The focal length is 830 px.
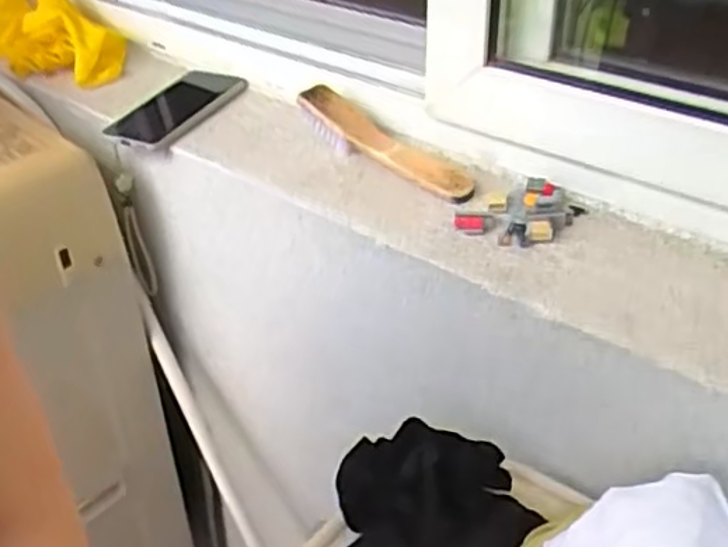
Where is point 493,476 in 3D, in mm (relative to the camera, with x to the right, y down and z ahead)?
(93, 147, 602)

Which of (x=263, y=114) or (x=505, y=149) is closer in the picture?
(x=505, y=149)

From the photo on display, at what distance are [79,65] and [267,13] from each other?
0.234 m

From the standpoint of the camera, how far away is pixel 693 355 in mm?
527

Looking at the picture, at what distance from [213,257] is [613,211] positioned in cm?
41.8

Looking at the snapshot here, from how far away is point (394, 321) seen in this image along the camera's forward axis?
0.713 meters

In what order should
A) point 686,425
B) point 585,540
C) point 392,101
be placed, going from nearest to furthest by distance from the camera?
1. point 585,540
2. point 686,425
3. point 392,101

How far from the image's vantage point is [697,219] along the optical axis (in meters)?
0.624

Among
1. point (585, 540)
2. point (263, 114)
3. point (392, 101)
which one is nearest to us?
point (585, 540)

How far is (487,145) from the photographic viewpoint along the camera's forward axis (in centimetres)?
72.9

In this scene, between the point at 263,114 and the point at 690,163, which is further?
the point at 263,114

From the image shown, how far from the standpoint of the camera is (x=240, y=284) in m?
0.865

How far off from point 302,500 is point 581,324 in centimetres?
48.1

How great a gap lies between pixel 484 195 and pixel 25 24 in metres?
0.635

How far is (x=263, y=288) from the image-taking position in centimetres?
84.1

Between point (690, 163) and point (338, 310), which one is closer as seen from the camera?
point (690, 163)

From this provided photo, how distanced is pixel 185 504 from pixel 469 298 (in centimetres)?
55.1

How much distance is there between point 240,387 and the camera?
94.2 centimetres

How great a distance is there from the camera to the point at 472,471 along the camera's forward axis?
60.4cm

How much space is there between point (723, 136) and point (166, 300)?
639 mm

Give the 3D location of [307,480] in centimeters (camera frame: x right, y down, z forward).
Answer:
(-6.3, 23.1, 92.6)

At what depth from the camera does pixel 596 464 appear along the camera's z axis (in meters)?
0.636

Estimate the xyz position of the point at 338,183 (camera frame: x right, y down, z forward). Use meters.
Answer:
(-0.023, -0.083, 0.760)
